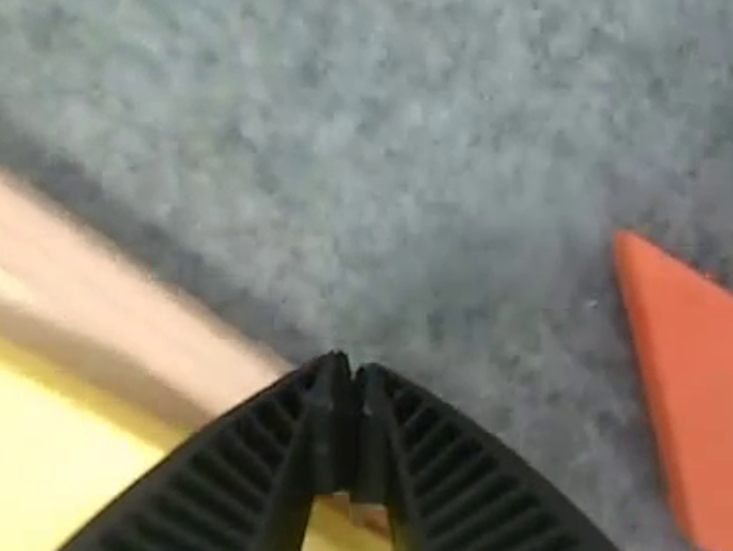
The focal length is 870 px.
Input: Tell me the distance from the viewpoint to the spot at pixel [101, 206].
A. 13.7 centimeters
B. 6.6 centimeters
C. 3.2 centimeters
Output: A
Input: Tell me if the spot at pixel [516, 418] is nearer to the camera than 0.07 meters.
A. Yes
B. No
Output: B
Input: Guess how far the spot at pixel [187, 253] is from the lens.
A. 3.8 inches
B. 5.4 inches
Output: B
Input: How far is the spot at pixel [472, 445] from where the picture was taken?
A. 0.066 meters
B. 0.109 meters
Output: B
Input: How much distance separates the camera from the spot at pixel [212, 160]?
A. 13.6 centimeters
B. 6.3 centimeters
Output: A
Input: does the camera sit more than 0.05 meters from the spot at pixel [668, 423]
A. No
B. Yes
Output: B
